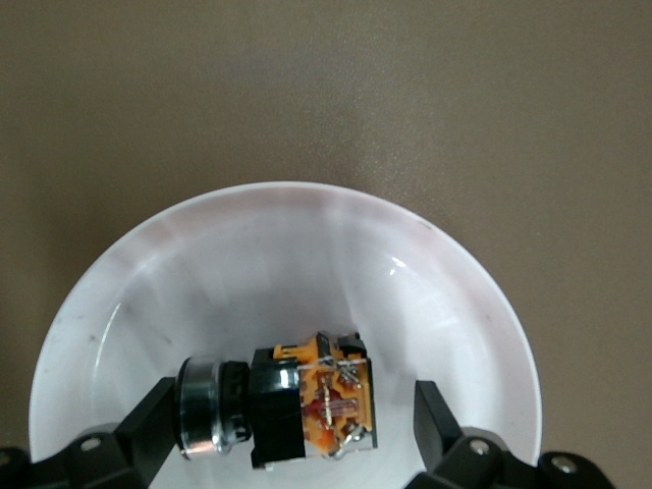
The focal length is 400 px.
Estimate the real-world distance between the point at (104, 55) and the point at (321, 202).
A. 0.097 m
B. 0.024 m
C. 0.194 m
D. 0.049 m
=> A
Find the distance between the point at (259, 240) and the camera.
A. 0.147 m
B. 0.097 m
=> A
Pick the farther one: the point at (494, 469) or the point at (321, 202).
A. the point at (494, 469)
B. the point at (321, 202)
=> B
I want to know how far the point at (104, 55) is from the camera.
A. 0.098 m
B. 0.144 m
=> B
